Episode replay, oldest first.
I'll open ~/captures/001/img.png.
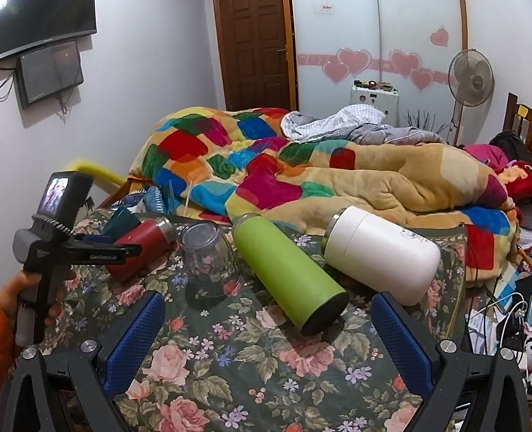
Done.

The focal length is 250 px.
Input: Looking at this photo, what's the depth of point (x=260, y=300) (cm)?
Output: 29.7cm
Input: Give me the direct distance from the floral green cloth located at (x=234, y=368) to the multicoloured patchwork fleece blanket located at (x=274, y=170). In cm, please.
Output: 55.7cm
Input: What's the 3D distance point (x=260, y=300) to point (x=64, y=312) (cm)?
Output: 39.6cm
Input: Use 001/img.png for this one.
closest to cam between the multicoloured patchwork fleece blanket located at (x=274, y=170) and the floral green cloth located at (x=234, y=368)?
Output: the floral green cloth
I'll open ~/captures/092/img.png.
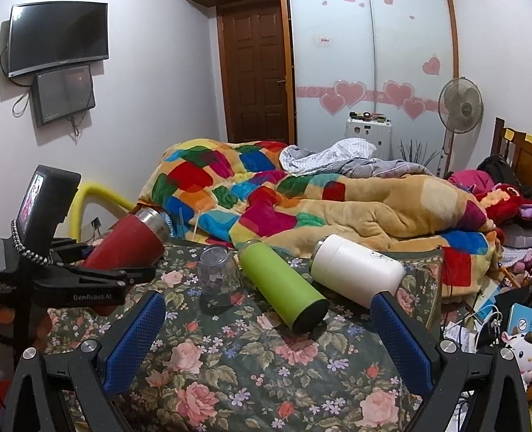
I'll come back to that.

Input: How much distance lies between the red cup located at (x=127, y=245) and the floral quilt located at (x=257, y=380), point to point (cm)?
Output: 23.1cm
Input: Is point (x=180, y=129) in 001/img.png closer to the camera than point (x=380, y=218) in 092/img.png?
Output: nope
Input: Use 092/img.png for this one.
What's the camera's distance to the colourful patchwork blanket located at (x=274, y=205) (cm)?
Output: 78.8cm
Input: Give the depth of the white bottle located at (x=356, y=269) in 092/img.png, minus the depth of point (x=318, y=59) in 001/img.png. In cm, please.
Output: -138.4cm
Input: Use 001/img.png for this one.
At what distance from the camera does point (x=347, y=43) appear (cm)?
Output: 154.7cm
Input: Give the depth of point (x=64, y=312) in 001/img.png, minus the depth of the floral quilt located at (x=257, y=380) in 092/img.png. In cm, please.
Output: 6.3cm
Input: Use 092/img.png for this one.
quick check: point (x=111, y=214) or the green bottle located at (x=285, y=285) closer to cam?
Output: the green bottle located at (x=285, y=285)
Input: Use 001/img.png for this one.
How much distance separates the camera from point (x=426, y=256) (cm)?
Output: 22.0cm
